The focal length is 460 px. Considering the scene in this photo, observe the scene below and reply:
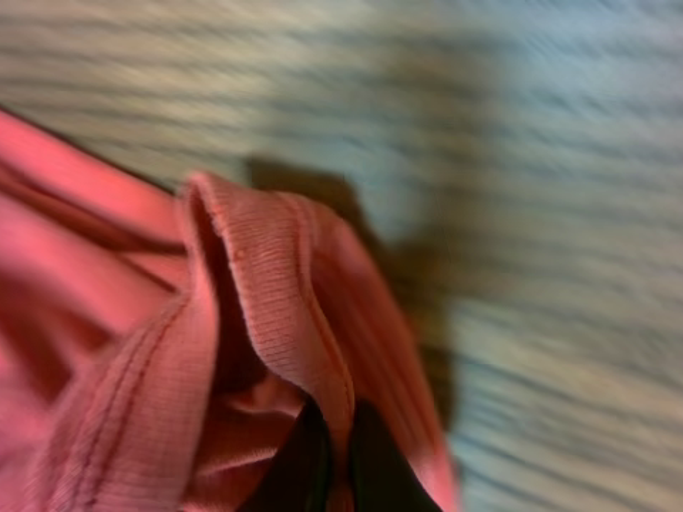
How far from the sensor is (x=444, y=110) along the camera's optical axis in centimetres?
10.0

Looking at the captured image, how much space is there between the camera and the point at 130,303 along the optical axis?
11.9 centimetres

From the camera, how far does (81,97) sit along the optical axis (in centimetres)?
11.3

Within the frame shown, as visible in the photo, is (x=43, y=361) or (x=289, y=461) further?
(x=43, y=361)

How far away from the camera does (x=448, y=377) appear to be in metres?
0.119

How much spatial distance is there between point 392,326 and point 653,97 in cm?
7.3

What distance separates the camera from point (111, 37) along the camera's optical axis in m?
0.108

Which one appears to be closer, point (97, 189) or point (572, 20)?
point (572, 20)

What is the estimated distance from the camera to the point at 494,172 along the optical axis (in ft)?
0.335

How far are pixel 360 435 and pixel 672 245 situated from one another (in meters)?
0.080

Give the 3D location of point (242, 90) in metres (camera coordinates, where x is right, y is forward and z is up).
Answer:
(-0.023, 0.107, 0.038)

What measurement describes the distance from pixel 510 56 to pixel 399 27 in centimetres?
2.4

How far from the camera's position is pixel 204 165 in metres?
0.114

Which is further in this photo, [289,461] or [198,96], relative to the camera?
[198,96]

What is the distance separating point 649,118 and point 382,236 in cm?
6.1

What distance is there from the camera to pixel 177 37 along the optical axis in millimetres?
106

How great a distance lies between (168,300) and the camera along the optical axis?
115 mm

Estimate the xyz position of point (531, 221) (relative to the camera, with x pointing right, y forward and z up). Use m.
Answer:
(0.043, 0.104, 0.008)

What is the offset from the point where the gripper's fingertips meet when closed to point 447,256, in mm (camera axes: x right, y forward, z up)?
(26, 15, 34)

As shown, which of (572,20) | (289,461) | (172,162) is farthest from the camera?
(172,162)

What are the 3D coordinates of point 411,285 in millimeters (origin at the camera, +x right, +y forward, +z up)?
(17, 113, -7)

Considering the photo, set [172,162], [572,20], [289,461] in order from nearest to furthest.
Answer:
[289,461]
[572,20]
[172,162]

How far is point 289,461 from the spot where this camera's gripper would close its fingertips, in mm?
30

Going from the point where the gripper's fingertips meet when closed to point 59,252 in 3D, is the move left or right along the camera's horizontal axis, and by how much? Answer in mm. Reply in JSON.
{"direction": "left", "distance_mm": 74}

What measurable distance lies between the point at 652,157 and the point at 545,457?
0.078 m

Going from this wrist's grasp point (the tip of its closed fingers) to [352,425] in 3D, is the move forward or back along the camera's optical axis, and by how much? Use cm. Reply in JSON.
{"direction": "back", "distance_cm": 1.7}
